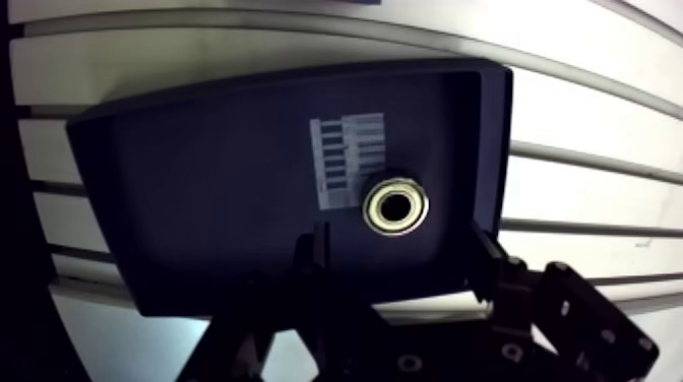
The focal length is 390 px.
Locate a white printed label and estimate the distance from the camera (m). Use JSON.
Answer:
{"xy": [347, 157], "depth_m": 0.195}

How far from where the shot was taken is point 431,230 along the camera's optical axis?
0.215m

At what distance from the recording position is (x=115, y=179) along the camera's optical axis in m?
0.192

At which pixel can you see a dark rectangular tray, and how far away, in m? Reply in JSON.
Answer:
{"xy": [203, 183], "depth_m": 0.201}

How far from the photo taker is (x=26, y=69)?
168 mm

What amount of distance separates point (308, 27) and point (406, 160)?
0.269 feet

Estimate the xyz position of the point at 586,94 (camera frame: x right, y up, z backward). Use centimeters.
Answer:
(15.3, 5.9, -18.6)

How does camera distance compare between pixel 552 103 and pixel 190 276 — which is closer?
pixel 552 103

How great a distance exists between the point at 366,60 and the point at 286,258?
0.118 meters

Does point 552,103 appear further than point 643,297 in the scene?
No

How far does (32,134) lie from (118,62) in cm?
8.0

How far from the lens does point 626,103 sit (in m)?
0.188

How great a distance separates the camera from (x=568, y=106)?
0.623 feet

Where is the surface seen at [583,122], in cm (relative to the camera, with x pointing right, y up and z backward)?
(15.4, 4.4, -19.4)

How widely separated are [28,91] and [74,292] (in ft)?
0.469

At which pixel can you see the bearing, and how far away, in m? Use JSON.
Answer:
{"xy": [394, 206], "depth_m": 0.202}

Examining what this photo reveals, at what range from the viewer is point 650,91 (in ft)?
0.601

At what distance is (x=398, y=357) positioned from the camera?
8.2 centimetres

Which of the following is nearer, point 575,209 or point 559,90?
point 559,90

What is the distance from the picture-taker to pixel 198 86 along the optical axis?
0.559ft
